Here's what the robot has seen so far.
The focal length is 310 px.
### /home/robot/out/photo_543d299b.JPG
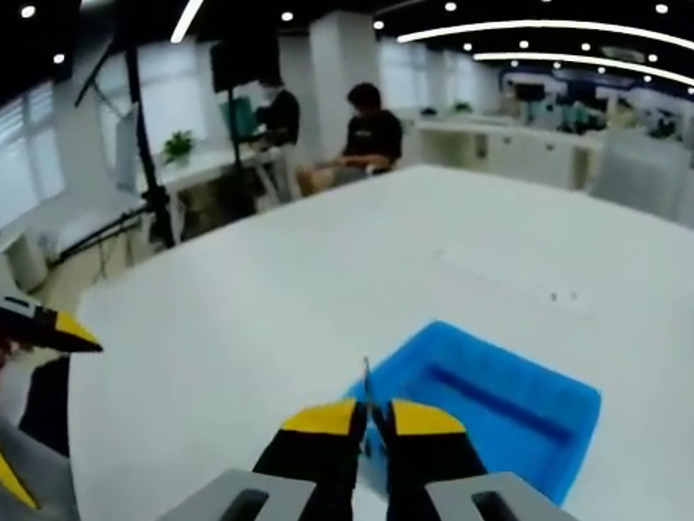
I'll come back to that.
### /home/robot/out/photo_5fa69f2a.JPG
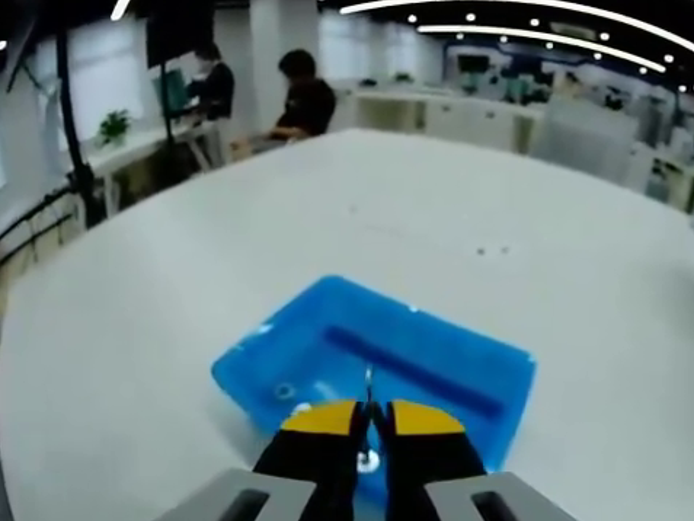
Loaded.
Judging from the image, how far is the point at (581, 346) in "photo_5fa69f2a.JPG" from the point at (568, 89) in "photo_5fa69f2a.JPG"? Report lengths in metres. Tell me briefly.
Estimated: 5.283 m.
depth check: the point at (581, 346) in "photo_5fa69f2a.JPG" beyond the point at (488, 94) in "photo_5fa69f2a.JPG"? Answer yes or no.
No
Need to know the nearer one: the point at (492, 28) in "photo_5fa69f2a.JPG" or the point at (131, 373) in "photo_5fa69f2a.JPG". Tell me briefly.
Closer: the point at (131, 373) in "photo_5fa69f2a.JPG"
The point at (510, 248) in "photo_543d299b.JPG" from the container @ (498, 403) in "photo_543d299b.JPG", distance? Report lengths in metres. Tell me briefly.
Straight line: 0.325 m.
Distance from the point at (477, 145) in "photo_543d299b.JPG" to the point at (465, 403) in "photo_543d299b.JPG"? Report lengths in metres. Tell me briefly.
Straight line: 3.681 m.
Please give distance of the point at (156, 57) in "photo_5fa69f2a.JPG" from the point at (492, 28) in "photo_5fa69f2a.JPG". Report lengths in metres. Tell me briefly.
About 5.305 m apart.
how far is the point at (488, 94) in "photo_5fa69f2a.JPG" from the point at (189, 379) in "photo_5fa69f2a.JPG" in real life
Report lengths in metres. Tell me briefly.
That's roughly 5.412 m.
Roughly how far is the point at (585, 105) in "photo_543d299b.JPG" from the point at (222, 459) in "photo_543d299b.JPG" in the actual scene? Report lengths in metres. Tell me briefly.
Just about 5.534 m.
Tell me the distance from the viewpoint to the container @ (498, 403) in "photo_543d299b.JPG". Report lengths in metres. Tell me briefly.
Estimated at 0.228 m.
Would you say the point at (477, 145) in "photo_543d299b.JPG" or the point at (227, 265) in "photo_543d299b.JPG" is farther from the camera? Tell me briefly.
The point at (477, 145) in "photo_543d299b.JPG" is further.
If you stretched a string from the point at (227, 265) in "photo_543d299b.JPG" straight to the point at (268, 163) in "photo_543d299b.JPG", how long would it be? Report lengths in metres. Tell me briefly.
~1.879 m
